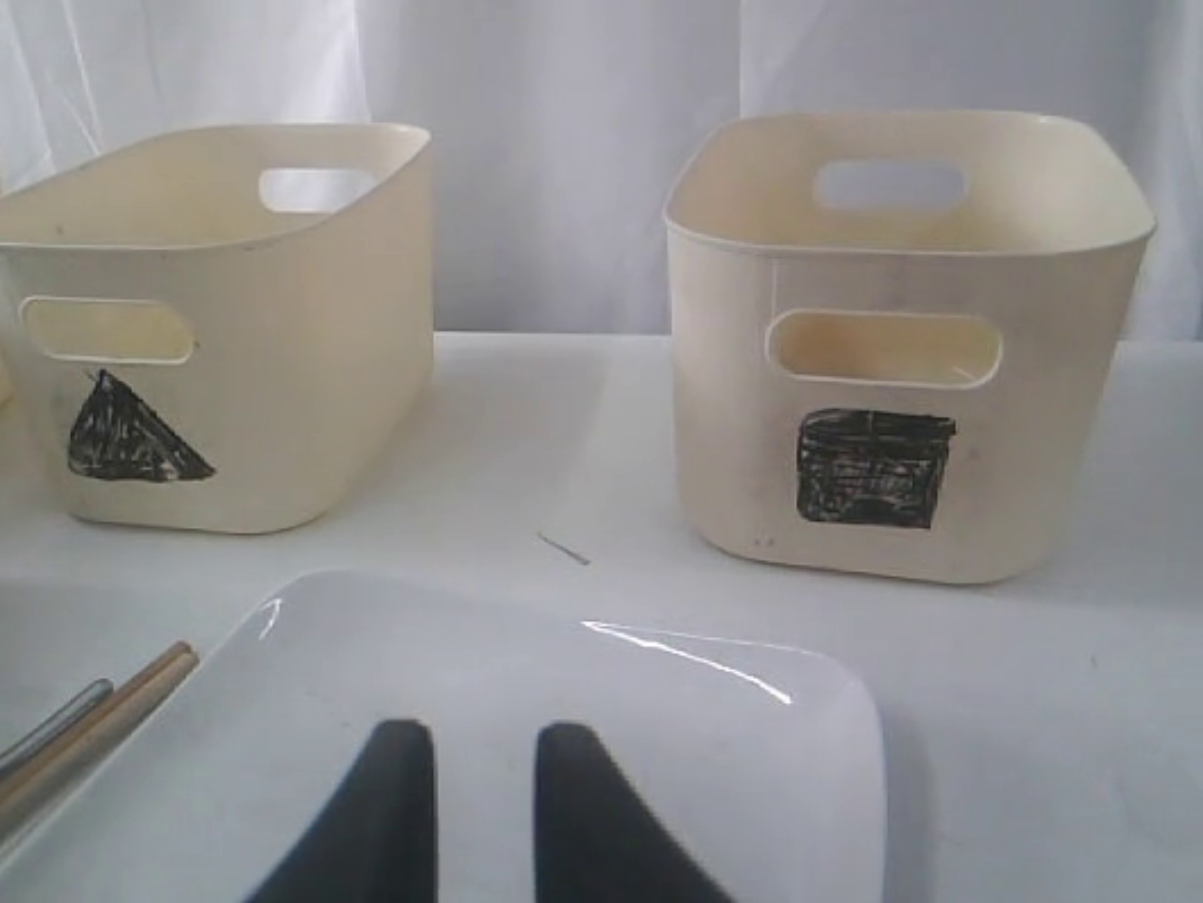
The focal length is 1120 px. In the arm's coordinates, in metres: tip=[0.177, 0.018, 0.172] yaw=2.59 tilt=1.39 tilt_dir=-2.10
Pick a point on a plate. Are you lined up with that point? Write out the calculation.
Plate: pixel (430, 659)
Going straight down, the gripper lands: below the image
Error right in the image ≈ -0.031 m
Error up in the image ≈ 0.271 m
Image right, in the arm's axes = (cos(yaw), sin(yaw)) = (cos(2.59), sin(2.59)) = (-0.852, 0.524)
Image up, in the arm's axes = (-sin(yaw), cos(yaw)) = (-0.524, -0.852)
Move = error right · image right + error up · image up = -0.031 · (-0.852, 0.524) + 0.271 · (-0.524, -0.852) = (-0.116, -0.247) m
New position = tip + move = (0.177, 0.018) + (-0.116, -0.247) = (0.061, -0.229) m
Distance to move = √((-0.116)² + (-0.247)²) = 0.273 m
Lined up (within 0.02 m)? 0.273 ≥ 0.02, so no
